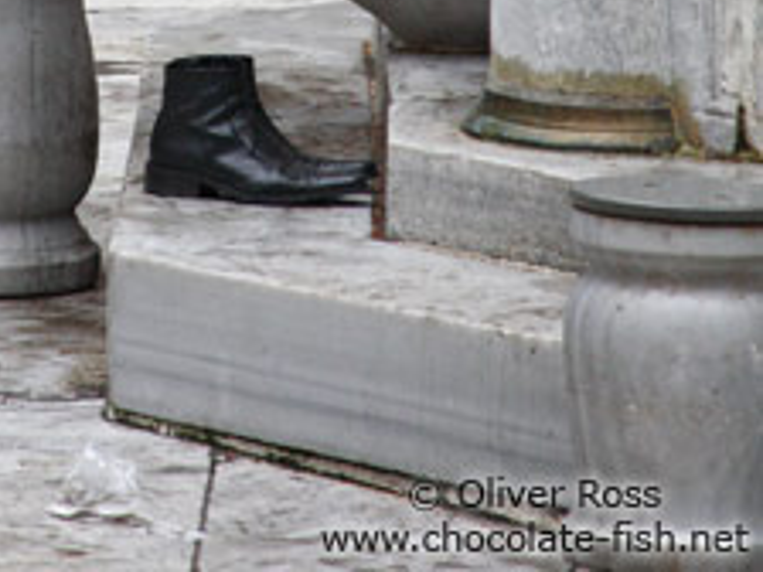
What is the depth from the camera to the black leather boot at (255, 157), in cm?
995.3
